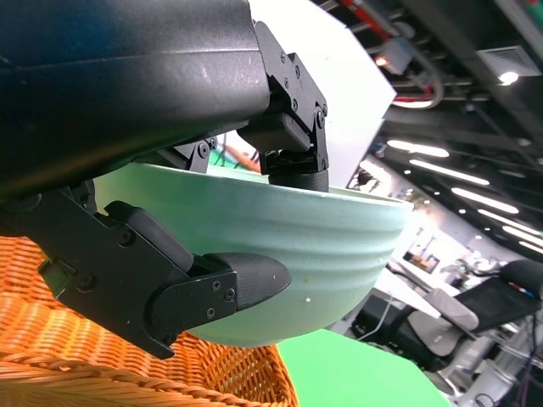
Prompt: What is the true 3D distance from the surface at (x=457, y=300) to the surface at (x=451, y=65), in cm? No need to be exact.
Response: 244 cm

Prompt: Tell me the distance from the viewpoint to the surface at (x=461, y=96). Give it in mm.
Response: 3485 mm

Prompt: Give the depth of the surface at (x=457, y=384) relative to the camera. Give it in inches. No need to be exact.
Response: 96 in

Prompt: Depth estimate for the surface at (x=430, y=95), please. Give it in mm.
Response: 3875 mm

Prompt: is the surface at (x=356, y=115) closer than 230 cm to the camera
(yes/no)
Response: yes

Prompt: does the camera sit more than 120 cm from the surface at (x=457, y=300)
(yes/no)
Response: yes

